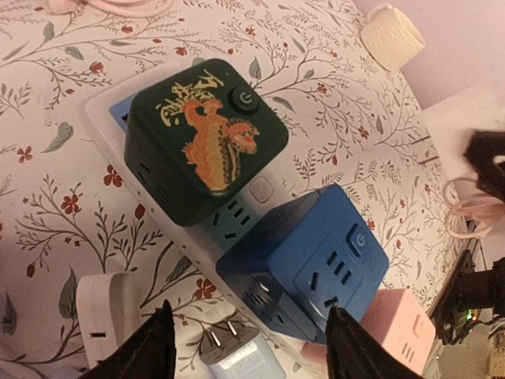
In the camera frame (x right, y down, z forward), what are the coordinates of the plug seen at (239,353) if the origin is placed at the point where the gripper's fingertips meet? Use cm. (-0.7, 4.8, 4.6)
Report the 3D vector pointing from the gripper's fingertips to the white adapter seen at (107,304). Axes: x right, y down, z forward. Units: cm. (-5.9, -0.3, -0.1)
